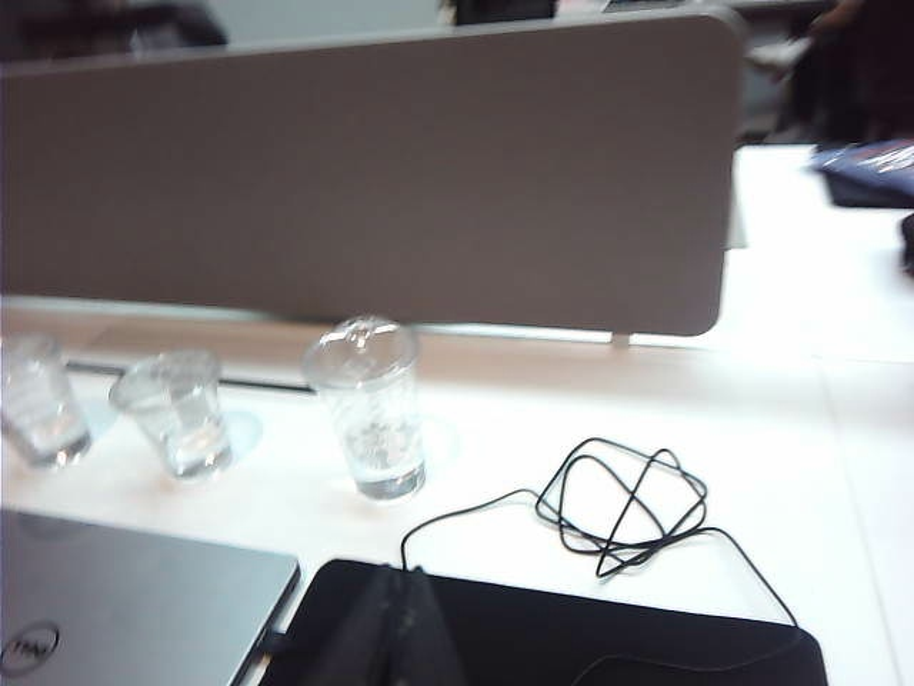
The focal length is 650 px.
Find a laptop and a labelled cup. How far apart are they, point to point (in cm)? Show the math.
Laptop: at (109, 606), depth ~ 49.3 cm
Labelled cup: at (46, 425), depth ~ 64.0 cm
Gap across the image ~ 18.5 cm
Depth gap = 64.0 - 49.3 = 14.7 cm
Total distance = sqrt(gap across the image**2 + depth gap**2) = sqrt(18.5**2 + 14.7**2) = 23.6 cm
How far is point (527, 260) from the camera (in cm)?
69.6
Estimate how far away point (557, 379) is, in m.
0.70
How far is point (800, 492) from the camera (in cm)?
53.5
